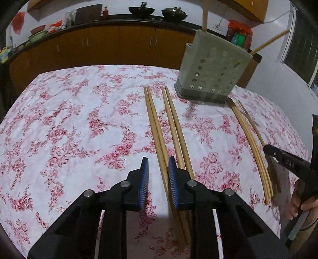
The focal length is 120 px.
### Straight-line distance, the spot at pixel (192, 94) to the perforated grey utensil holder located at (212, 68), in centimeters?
7.3 cm

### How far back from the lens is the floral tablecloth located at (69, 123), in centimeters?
15.9 cm

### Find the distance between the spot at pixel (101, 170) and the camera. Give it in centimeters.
12.8 cm

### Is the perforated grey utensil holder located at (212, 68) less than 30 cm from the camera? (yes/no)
Yes

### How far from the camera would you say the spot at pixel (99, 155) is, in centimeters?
13.9 cm

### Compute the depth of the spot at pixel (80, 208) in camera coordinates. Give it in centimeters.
4.7 cm

